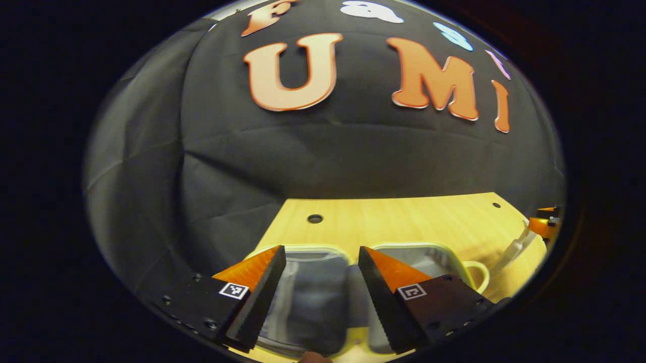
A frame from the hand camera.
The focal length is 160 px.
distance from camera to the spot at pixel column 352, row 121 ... 47.2 cm.
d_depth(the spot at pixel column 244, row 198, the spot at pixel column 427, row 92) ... 27.1 cm.
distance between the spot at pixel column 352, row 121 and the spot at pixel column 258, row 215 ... 58.4 cm.
